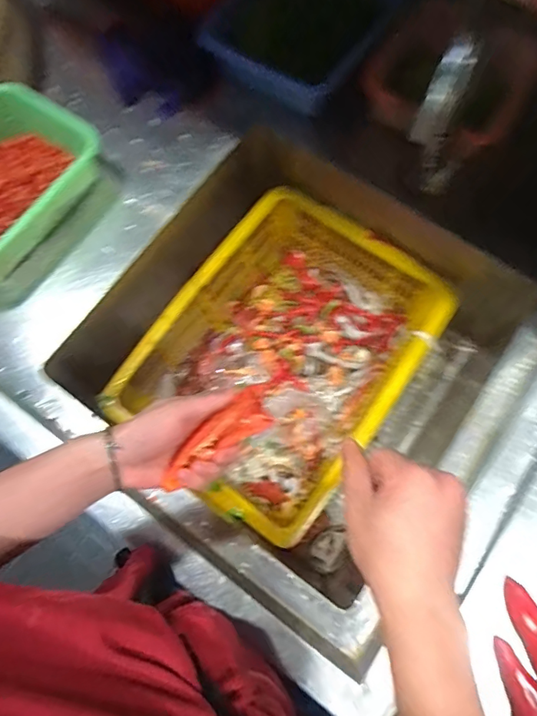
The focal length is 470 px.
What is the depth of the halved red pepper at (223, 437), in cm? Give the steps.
Edge pixels: (160, 486), (266, 411)
Real size: about 11.7 cm
Size in the image = sqrt((266 - 160)^2 + (486 - 411)^2) = 130 px
Distance = focal length * real size / size in the image = 470 * 11.7 / 130 = 42.3 cm
